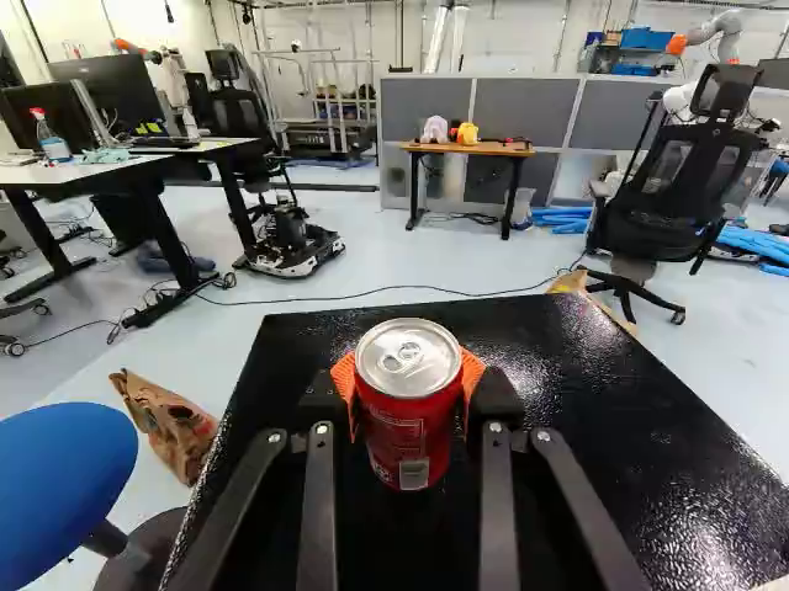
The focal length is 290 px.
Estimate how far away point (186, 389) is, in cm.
126.5
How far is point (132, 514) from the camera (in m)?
0.878
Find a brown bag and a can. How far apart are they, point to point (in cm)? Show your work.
Brown bag: pixel (179, 427), depth ≈ 82.6 cm
Can: pixel (409, 362), depth ≈ 15.3 cm
Difference in the image plane ≈ 71.4 cm
Depth difference = 82.6 - 15.3 = 67.3 cm
Straight-line distance = √(difference in the image plane² + depth difference²) = √(71.4² + 67.3²) = 98.1 cm
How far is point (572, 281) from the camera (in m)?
1.509
